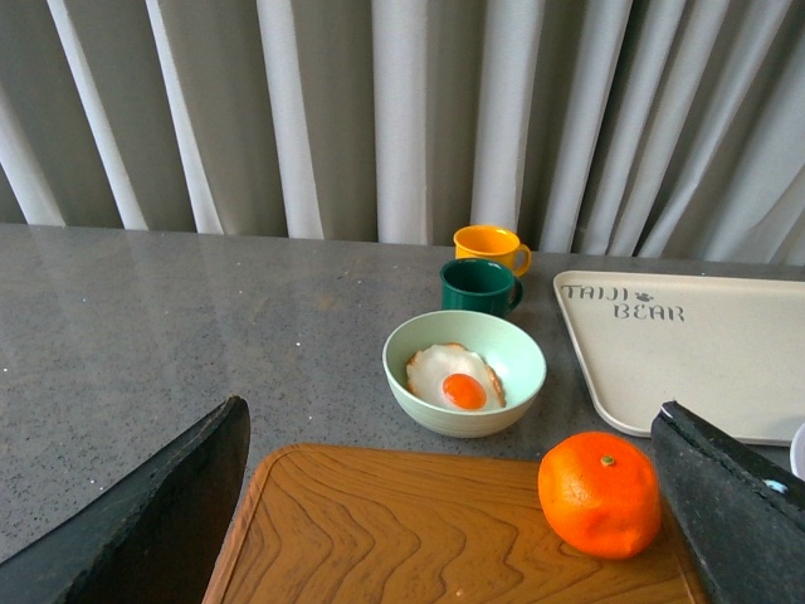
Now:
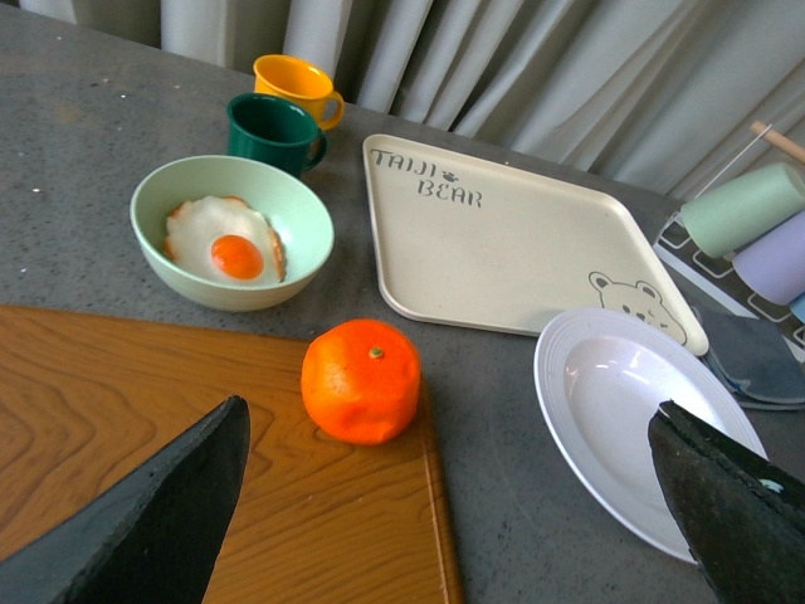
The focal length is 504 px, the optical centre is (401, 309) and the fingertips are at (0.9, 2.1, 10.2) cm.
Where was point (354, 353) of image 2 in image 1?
[586, 461]
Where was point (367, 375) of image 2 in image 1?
[604, 482]
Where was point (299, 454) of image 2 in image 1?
[548, 568]
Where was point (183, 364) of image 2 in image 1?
[433, 485]
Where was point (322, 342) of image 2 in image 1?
[554, 455]
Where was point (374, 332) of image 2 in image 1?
[601, 442]
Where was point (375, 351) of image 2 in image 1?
[606, 459]
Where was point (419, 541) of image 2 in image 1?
out of view
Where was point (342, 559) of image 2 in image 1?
out of view
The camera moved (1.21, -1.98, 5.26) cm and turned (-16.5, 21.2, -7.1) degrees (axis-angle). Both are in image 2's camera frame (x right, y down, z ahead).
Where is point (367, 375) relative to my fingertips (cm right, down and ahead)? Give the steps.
Match in image 1: (604, 482)
Lens distortion: small
Without the rotation = (604, 482) rotated by (16.5, -21.2, 7.1) degrees = (390, 333)
Disparity in y = 333 - 375 = -42 px
Pixels from centre = 333 - 309 = 24 px
Depth = (focal length * move down - pixels from centre * move ahead) / disparity = (504 * (-1.98) - 24 * 5.26) / (-42) = (-997.92 - 126.24) / (-42) = -1124.16 / (-42) = 26.8 cm
Right of the camera = (x - centre x) * depth / focal length = (367 - 401) * 26.8 / 504 = -1.8 cm
Down from the camera = (y - centre y) * depth / focal length = (375 - 309) * 26.8 / 504 = 3.5 cm
Offset = (right, down, depth) - fingertips = (-1.8, 3.5, 26.8) - (0.9, 2.1, 10.2) = (-2.7, 1.4, 16.6) cm
Between the fingers? no
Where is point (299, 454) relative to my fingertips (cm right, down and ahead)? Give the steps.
Match in image 1: (548, 568)
Lens distortion: small
Without the rotation = (548, 568) rotated by (16.5, -21.2, 7.1) degrees = (331, 402)
Disparity in y = 402 - 454 = -52 px
Pixels from centre = 402 - 309 = 93 px
Depth = (focal length * move down - pixels from centre * move ahead) / disparity = (504 * (-1.98) - 93 * 5.26) / (-52) = (-997.92 - 489.18) / (-52) = -1487.1 / (-52) = 28.6 cm
Right of the camera = (x - centre x) * depth / focal length = (299 - 401) * 28.6 / 504 = -5.8 cm
Down from the camera = (y - centre y) * depth / focal length = (454 - 309) * 28.6 / 504 = 8.2 cm
Offset = (right, down, depth) - fingertips = (-5.8, 8.2, 28.6) - (0.9, 2.1, 10.2) = (-6.7, 6.1, 18.4) cm
Between the fingers? no
